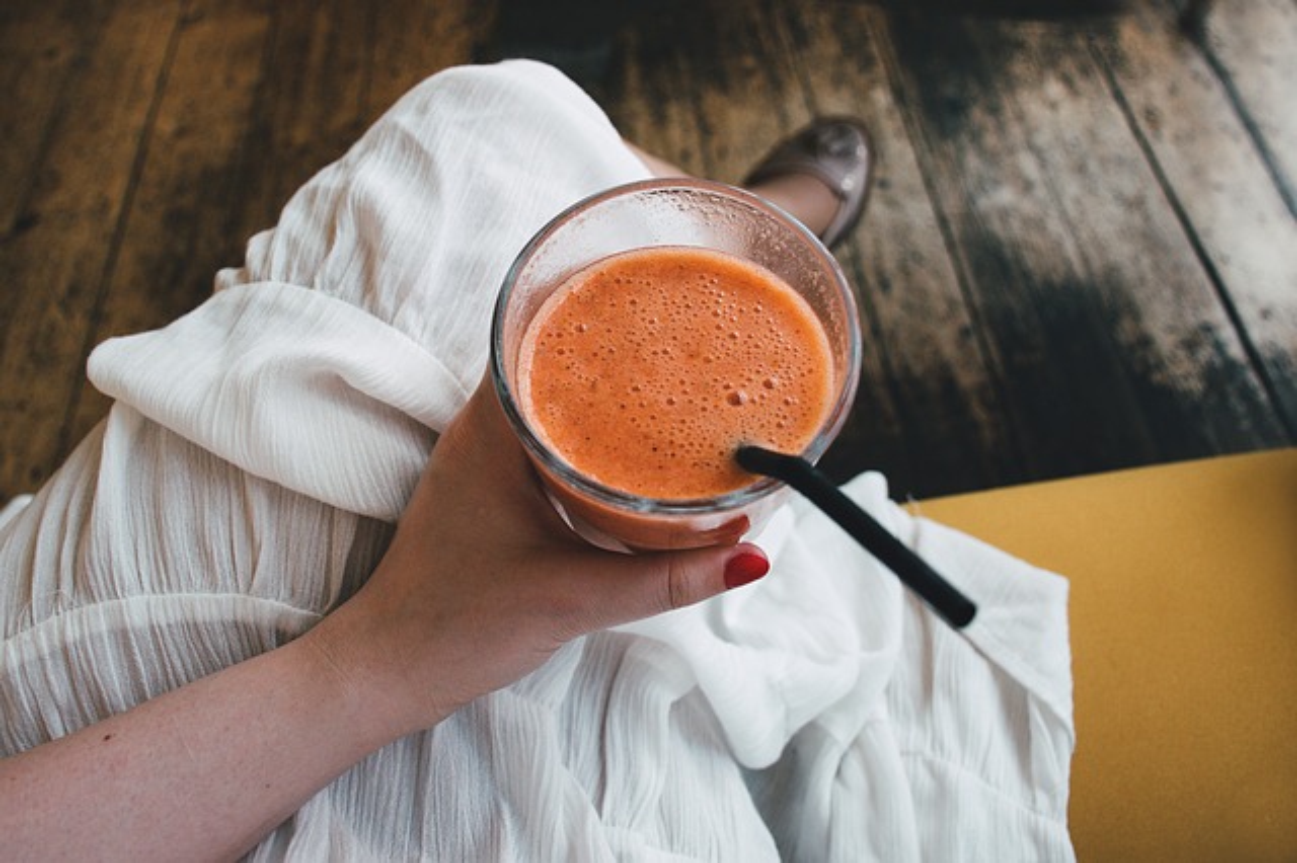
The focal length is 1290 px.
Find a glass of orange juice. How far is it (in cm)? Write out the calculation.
Pixel: (673, 357)
Opposite edges: (568, 519), (771, 207)
Size in the image = sqrt((771 - 568)^2 + (519 - 207)^2) = 372 px
Real size: about 9.8 cm
Depth = focal length * real size / size in the image = 1290 * 9.8 / 372 = 34.0 cm
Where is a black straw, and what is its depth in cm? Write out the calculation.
Pixel: (862, 529)
Opposite edges: (740, 446), (971, 616)
Size in the image = sqrt((971 - 740)^2 + (616 - 446)^2) = 287 px
Real size: about 6.4 cm
Depth = focal length * real size / size in the image = 1290 * 6.4 / 287 = 28.8 cm
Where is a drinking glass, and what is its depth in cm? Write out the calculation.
Pixel: (641, 231)
Opposite edges: (621, 547), (706, 183)
Size in the image = sqrt((706 - 621)^2 + (547 - 183)^2) = 374 px
Real size: about 9.9 cm
Depth = focal length * real size / size in the image = 1290 * 9.9 / 374 = 34.1 cm
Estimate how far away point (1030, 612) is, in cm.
42.2
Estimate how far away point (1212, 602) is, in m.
0.422
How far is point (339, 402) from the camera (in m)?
0.368
